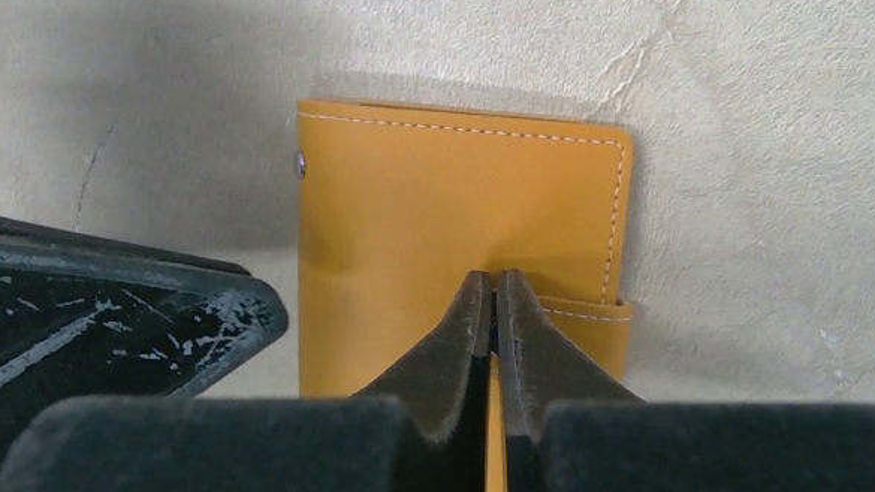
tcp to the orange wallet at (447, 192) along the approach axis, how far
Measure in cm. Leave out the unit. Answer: 1.9
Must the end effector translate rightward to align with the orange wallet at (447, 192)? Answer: No.
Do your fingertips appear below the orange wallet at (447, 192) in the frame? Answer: Yes.
